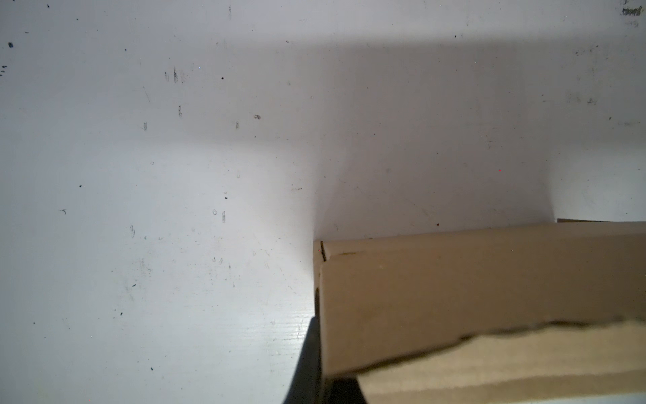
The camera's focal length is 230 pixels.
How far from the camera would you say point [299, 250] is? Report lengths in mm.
255 mm.
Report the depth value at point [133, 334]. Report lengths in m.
0.247 m.
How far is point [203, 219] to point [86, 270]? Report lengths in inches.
5.3 in.
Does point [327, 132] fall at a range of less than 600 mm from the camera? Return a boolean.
True
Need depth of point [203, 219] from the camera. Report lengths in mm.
250 mm.
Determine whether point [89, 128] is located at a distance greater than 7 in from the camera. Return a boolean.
True
